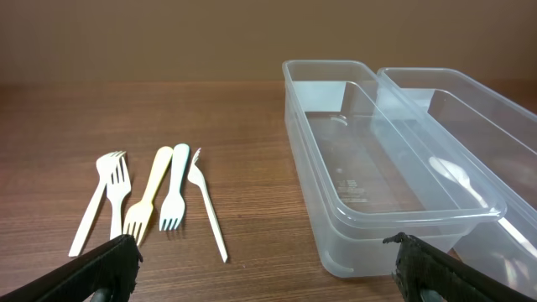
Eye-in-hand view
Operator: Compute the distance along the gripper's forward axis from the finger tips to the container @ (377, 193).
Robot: 0.212 metres in the pointing direction.
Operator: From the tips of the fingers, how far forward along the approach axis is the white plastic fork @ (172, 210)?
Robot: About 0.169 metres.
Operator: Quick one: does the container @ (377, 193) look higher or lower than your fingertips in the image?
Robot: The container @ (377, 193) is higher in the image.
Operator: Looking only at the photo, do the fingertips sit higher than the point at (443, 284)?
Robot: Yes.
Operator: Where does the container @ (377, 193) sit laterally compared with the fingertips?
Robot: Should be 0.136 metres to the right.
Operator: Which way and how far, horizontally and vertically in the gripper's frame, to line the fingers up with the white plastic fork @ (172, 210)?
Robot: The sideways and vertical offset from the gripper's axis to the white plastic fork @ (172, 210) is 0.106 metres to the left and 0.117 metres down.
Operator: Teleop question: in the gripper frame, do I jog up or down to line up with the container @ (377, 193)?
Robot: In the tool frame, pointing straight at the container @ (377, 193) requires the gripper to move down.
